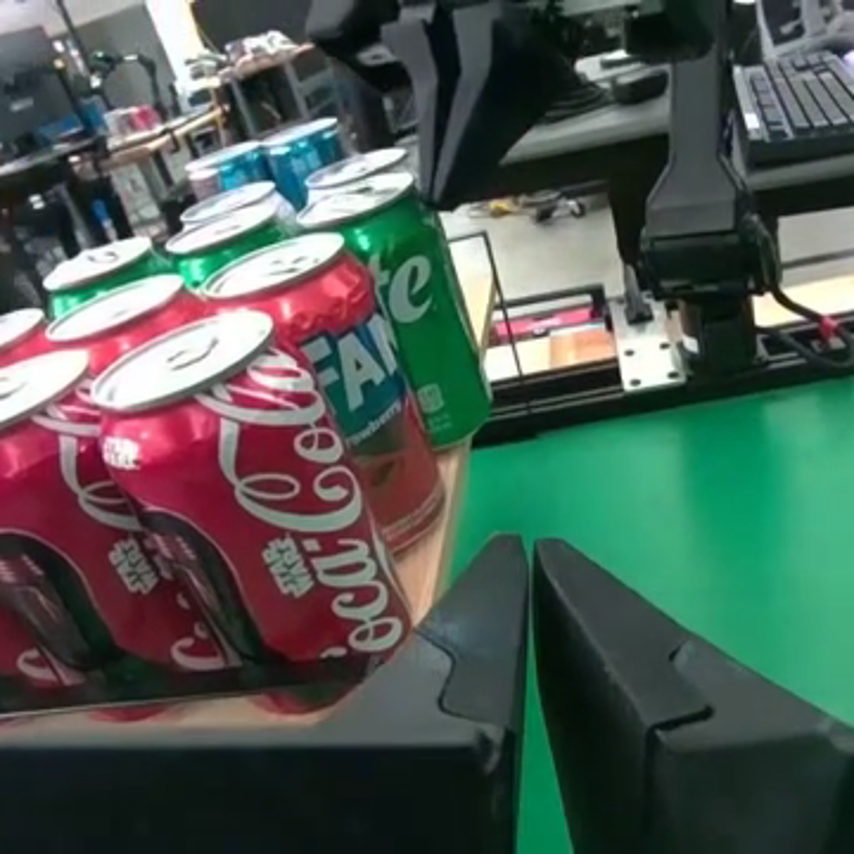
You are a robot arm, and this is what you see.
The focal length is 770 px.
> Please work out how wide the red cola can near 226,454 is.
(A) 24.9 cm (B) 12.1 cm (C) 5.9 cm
C
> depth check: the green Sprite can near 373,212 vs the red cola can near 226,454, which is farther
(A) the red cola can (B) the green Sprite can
B
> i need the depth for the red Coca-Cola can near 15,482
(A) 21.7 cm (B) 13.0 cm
A
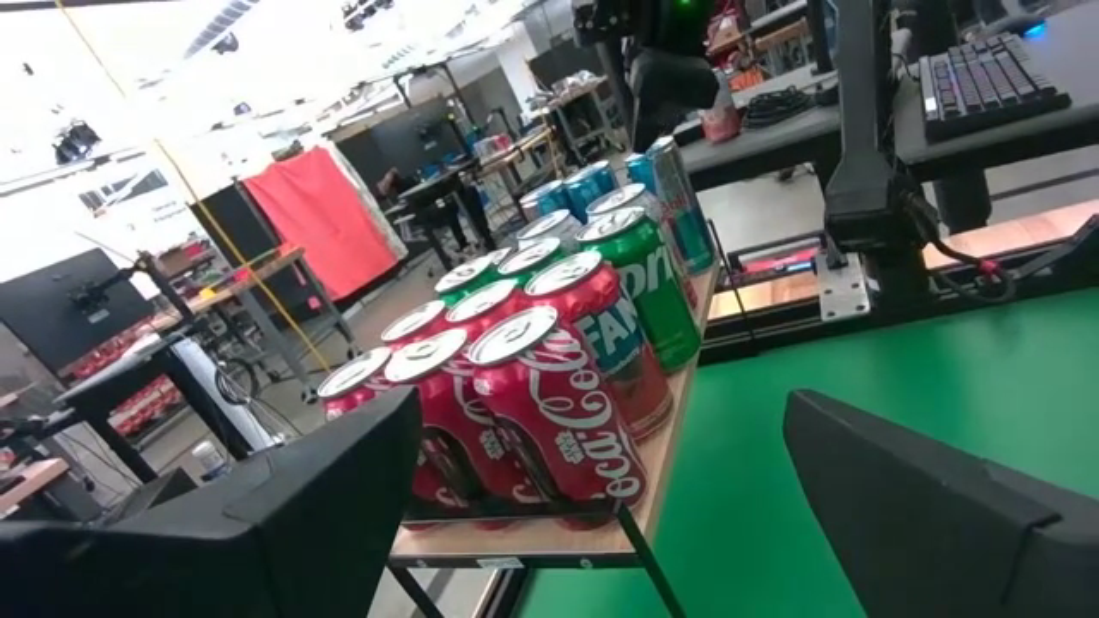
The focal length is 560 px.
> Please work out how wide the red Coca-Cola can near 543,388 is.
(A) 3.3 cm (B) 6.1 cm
B
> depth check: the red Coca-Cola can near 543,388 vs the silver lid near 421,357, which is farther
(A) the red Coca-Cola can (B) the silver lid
B
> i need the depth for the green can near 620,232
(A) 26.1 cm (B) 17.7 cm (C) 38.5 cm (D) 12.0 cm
C
